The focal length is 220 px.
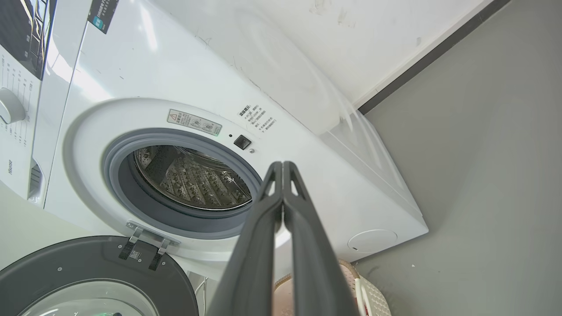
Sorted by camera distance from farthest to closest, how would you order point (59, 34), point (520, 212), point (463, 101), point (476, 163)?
point (463, 101) > point (476, 163) > point (520, 212) > point (59, 34)

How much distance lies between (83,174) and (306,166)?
45.4 cm

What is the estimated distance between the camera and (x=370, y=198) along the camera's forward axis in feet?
1.344

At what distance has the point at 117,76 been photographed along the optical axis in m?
0.282

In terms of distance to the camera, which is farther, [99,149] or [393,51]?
[393,51]

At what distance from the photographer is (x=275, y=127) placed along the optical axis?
1.047 feet

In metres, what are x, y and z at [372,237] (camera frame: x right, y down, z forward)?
(0.216, 0.191, 0.498)

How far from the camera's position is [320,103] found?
0.465 meters

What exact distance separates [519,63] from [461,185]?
0.377 m

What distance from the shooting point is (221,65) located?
0.872ft

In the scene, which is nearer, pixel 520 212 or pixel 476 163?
pixel 520 212

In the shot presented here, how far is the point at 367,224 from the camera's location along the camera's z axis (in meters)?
0.464

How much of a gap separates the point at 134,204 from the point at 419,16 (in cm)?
101.2

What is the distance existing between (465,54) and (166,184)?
1042 mm

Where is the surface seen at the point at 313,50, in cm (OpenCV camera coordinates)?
(12.9, -39.0, 80.5)

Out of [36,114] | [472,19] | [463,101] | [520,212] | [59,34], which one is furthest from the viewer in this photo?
[472,19]

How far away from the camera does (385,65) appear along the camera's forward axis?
2.703 ft

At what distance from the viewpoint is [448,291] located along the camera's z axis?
0.417 meters

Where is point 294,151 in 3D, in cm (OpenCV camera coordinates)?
(2.5, -0.7, 34.4)

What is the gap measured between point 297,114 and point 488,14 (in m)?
0.866

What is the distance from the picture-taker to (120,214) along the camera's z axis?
0.523m

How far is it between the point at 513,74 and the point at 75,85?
37.08 inches

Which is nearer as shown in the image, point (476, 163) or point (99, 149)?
point (99, 149)
